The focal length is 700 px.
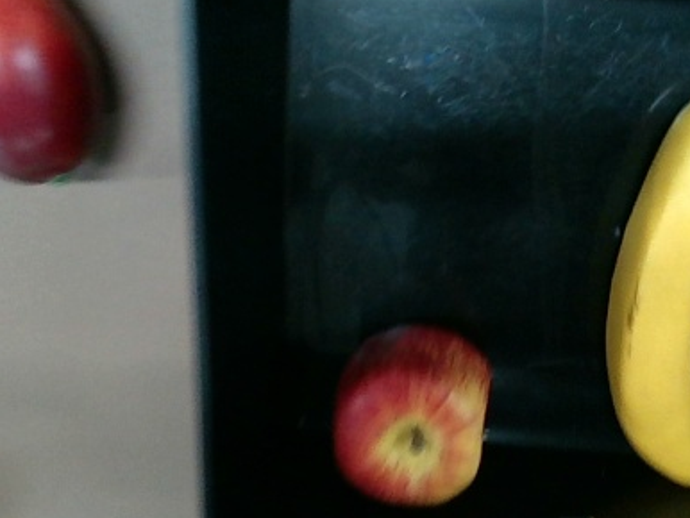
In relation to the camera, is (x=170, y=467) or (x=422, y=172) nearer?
(x=422, y=172)

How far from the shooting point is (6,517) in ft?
1.279

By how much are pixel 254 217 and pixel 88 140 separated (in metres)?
0.077

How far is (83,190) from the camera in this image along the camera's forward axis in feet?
1.061

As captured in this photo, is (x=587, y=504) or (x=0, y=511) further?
(x=0, y=511)

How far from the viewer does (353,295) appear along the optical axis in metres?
0.323

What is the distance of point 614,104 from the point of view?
0.283 m

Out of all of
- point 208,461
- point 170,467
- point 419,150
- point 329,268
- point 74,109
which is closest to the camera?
point 208,461

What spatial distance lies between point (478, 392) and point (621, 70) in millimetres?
145

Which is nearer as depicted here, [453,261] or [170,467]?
[453,261]

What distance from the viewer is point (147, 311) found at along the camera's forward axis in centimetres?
34.0

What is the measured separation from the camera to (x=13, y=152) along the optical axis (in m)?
0.272

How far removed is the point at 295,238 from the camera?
31.6 cm

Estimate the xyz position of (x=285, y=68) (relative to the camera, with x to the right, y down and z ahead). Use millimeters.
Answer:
(-24, -78, 290)

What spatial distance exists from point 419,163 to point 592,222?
8.1 cm

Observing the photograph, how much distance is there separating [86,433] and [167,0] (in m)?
0.218

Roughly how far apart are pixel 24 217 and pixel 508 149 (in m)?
0.222

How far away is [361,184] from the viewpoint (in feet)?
1.004

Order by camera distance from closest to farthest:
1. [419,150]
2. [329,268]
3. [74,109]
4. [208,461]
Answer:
[208,461], [74,109], [419,150], [329,268]

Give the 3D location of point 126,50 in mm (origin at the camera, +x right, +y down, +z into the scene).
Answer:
(-91, -87, 301)

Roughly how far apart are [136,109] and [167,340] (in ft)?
0.360

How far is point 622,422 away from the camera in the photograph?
299 mm

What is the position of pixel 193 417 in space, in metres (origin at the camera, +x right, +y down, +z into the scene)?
(-0.076, 0.080, 0.356)
